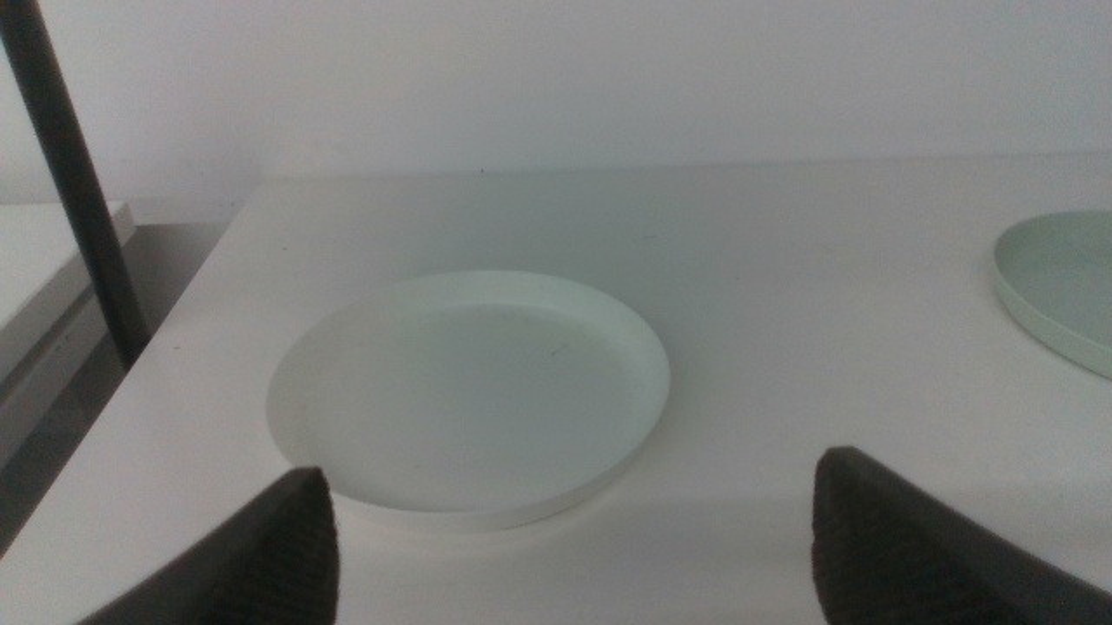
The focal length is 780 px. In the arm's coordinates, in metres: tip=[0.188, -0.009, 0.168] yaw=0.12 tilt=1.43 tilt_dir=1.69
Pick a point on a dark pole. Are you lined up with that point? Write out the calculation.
Dark pole: pixel (75, 174)
Spot straight below the gripper: below the image
Gap right in the image ~ -0.247 m
Gap up in the image ~ 0.301 m
Image right, in the arm's axes = (cos(yaw), sin(yaw)) = (cos(0.12), sin(0.12)) = (0.993, 0.120)
Image up, in the arm's axes = (-sin(yaw), cos(yaw)) = (-0.120, 0.993)
Move = gap right * image right + gap up * image up = -0.247 * (0.993, 0.120) + 0.301 * (-0.120, 0.993) = (-0.281, 0.269) m
Goal = tip + move = (0.188, -0.009) + (-0.281, 0.269) = (-0.093, 0.260) m
Distance to move = sqrt((-0.281)**2 + 0.269**2) = 0.389 m
Lined up (within 0.02 m)? 0.389 >= 0.02, so no
